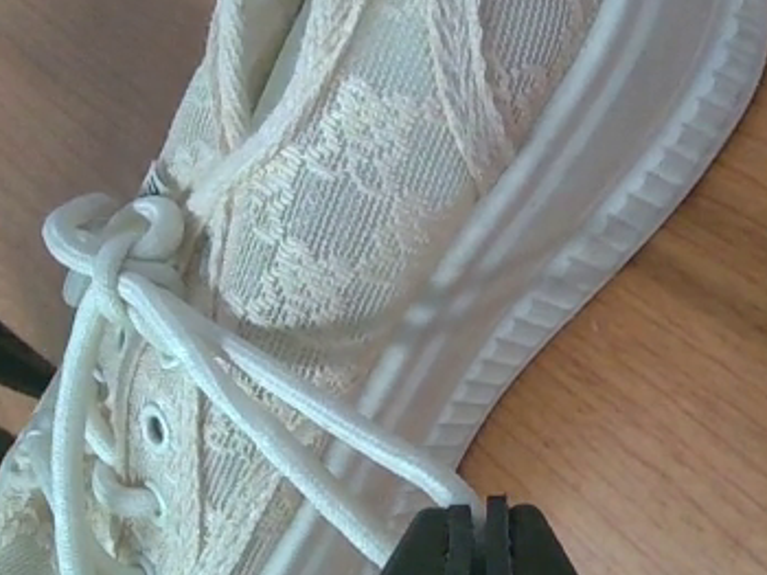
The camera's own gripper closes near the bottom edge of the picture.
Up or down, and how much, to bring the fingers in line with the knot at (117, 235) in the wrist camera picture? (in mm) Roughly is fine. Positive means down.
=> -14
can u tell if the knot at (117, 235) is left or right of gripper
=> left
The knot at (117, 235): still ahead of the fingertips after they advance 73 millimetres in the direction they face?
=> Nope.
